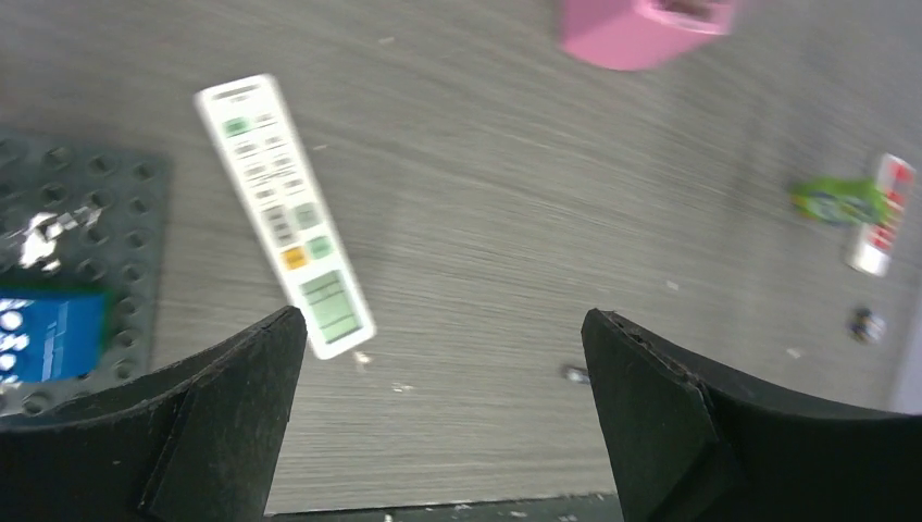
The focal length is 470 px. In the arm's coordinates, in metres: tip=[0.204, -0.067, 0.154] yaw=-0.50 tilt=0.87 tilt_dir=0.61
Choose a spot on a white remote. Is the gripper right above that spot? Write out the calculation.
White remote: pixel (241, 106)
Going straight down, the gripper lands at: (348, 270)
Gap right in the image ~ -0.050 m
Gap up in the image ~ 0.083 m
Image right, in the arm's axes = (cos(yaw), sin(yaw)) = (cos(-0.50), sin(-0.50)) = (0.878, -0.479)
Image up, in the arm's axes = (-sin(yaw), cos(yaw)) = (0.479, 0.878)
Move = gap right * image right + gap up * image up = -0.050 * (0.878, -0.479) + 0.083 * (0.479, 0.878) = (-0.004, 0.097) m
Target = tip + move = (0.204, -0.067) + (-0.004, 0.097) = (0.200, 0.030) m
Length of the move = sqrt((-0.004)**2 + 0.097**2) = 0.097 m
Lined up (within 0.02 m)? 0.097 >= 0.02, so no
